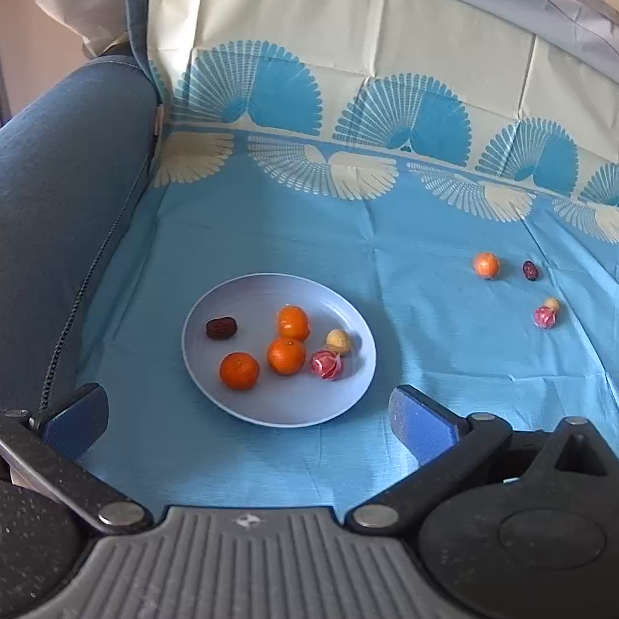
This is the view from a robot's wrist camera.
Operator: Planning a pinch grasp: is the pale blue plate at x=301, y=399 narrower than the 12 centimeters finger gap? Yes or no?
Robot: No
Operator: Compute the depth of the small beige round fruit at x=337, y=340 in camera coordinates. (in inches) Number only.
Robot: 18
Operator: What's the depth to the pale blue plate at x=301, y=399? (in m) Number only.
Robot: 0.41
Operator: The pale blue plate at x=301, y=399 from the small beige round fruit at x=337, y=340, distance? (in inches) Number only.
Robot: 3
